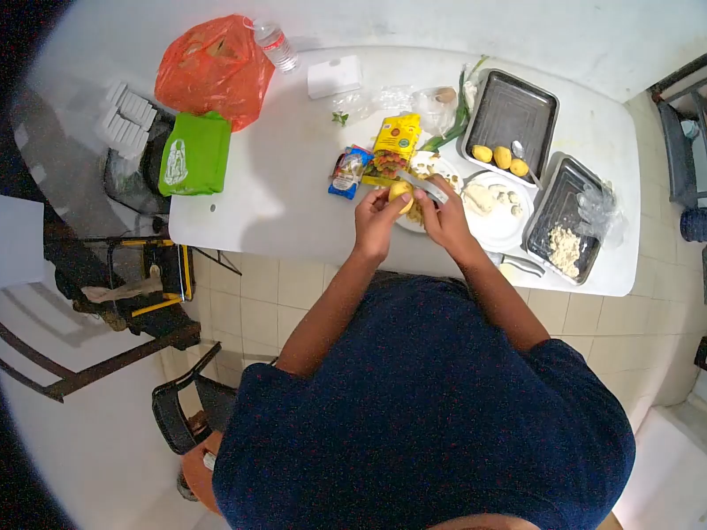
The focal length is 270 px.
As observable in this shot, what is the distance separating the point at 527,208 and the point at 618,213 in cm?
33.9

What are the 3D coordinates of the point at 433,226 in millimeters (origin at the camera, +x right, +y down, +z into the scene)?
(129, -62, 426)

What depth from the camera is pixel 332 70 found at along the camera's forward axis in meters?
0.706

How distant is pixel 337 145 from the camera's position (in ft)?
2.496

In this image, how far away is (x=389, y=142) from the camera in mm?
682

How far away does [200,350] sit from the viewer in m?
1.782

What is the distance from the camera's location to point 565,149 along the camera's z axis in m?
0.583

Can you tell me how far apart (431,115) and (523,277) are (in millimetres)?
538

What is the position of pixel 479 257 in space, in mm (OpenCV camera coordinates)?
(213, -13, 426)

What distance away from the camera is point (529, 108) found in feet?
1.986

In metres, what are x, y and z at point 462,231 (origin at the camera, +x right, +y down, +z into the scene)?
(0.183, -0.057, 0.430)

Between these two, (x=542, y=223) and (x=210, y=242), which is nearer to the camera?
(x=542, y=223)

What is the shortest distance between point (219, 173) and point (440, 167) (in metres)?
0.704

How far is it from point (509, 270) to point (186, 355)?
2237mm

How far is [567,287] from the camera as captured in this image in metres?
0.594

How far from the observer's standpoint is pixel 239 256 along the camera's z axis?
164.1 cm

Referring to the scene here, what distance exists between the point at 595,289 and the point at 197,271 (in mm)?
2179

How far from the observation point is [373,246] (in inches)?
17.50

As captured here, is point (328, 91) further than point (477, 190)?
Yes

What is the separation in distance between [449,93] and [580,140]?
45.3 centimetres
